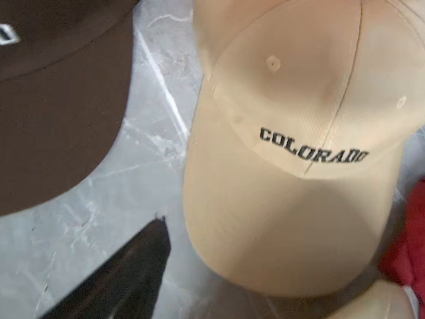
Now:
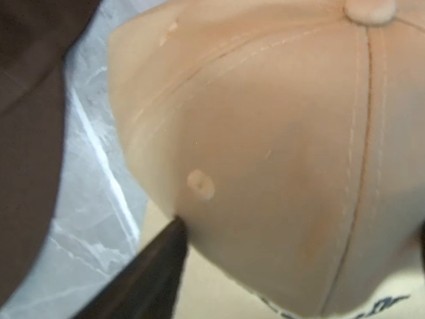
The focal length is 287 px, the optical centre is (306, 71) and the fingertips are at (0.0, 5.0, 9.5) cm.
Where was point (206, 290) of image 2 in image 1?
[235, 157]
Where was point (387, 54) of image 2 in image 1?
[370, 11]
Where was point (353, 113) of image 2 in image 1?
[351, 36]
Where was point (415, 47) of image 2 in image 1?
[384, 10]
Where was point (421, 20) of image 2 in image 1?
out of view
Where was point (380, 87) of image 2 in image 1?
[365, 26]
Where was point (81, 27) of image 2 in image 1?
out of view
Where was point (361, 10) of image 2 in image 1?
out of view
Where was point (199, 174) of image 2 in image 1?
[273, 57]
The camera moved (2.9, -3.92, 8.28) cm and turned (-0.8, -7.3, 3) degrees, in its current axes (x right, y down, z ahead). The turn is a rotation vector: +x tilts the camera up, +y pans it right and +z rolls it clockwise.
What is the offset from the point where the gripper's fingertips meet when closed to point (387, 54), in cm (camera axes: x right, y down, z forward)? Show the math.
Match in image 1: (370, 11)
Lens distortion: small, but non-square pixels can throw off triangulation
Estimated depth ≈ 8.7 cm
Right of the camera = (x - centre x) × depth / focal length = (387 - 306) × 8.7 / 287 = 2.5 cm
Down from the camera = (y - centre y) × depth / focal length = (54 - 71) × 8.7 / 287 = -0.5 cm
From the fingertips = (right, down, depth) - fingertips = (2.5, -0.5, 8.7) - (0.0, 5.0, 9.5) = (2.5, -5.5, -0.8) cm
If I closed now, would that point be between the fingertips? no
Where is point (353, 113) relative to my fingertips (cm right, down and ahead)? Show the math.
Match in image 1: (351, 36)
Lens distortion: small
Corrected for the turn = (351, 36) rotated by (0.8, 7.3, -3) degrees = (387, 28)
Shift in y = 28 - 113 = -85 px
Pixels from centre = 28 - 71 = -43 px
Depth = (focal length × move down - pixels from centre × move ahead) / shift = (287 × (-3.92) - (-43) × 8.28) / (-85) = (-1125.04 - (-356.04)) / (-85) = -769 / (-85) = 9.0 cm
Right of the camera = (x - centre x) × depth / focal length = (353 - 306) × 9.0 / 287 = 1.5 cm
Down from the camera = (y - centre y) × depth / focal length = (113 - 71) × 9.0 / 287 = 1.3 cm
From the fingertips = (right, down, depth) - fingertips = (1.5, 1.3, 9.0) - (0.0, 5.0, 9.5) = (1.5, -3.7, -0.5) cm
If I closed now, would that point be between the fingertips? no
